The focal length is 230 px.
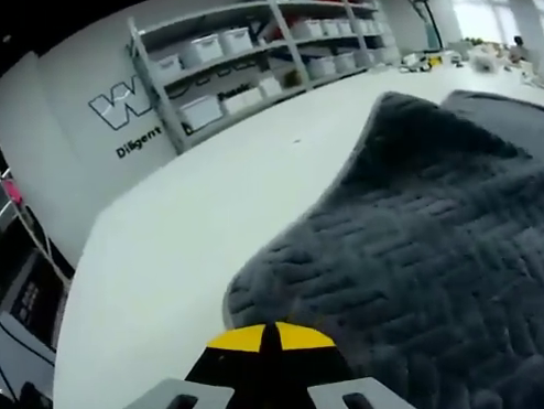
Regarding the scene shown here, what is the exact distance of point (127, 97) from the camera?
1.900 meters

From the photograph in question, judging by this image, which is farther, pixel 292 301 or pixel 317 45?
pixel 317 45

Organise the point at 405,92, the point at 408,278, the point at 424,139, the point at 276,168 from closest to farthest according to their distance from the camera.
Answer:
1. the point at 408,278
2. the point at 424,139
3. the point at 276,168
4. the point at 405,92

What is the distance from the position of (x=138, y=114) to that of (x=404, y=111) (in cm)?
252.8

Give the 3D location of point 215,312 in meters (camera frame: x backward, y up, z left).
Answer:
(-0.148, -0.075, 0.040)

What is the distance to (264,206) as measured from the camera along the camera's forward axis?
24.8cm

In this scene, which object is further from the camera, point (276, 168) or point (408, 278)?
point (276, 168)

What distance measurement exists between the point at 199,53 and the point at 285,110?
57.79 inches

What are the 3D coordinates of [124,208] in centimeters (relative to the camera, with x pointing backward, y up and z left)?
(-53.6, -0.5, 39.0)

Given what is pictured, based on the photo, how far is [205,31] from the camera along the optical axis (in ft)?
6.815

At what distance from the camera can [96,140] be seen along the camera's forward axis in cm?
180.1

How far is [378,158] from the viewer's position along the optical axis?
185 millimetres

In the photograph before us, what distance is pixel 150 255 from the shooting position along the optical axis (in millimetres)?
256

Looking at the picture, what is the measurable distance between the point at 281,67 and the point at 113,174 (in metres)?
2.461

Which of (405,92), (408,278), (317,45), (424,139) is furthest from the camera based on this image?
(317,45)

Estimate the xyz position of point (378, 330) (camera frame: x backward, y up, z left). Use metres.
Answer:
(-0.095, -0.061, -0.053)

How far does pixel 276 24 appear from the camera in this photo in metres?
2.436

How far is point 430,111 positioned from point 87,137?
2.591 m

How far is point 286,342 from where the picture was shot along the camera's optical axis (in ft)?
0.277

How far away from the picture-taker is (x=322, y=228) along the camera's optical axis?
17.0cm

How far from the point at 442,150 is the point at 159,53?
8.906 feet

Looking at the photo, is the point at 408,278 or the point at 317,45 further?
the point at 317,45

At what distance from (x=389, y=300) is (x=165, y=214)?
34.4 cm
